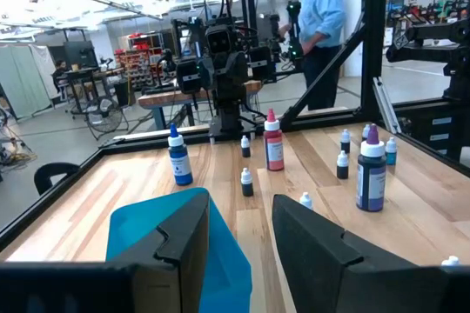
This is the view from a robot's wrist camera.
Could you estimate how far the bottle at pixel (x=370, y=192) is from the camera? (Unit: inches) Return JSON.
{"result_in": 15}
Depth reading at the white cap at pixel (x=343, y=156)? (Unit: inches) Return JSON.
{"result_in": 19}
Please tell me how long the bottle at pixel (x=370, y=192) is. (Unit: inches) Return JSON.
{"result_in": 5}
